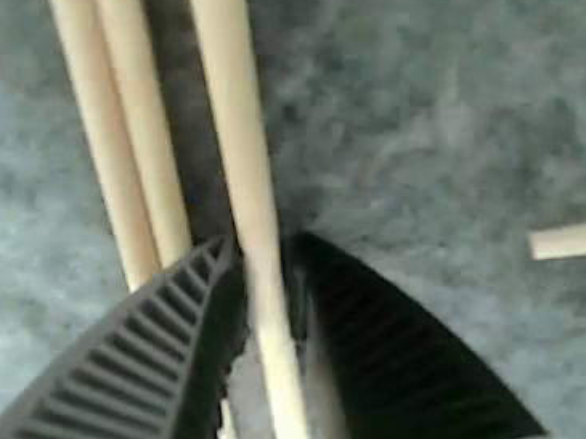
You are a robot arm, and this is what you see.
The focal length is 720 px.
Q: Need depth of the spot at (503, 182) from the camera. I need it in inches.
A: About 4.5 inches.
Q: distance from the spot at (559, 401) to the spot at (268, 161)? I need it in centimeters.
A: That's roughly 7.5 centimeters.
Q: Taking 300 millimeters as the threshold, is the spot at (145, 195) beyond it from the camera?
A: No.
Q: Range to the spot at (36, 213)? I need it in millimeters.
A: About 127 millimeters.
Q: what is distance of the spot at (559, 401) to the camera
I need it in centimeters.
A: Roughly 14.1 centimeters from the viewpoint.
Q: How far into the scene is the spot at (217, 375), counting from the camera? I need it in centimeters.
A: Somewhere near 10.6 centimeters.
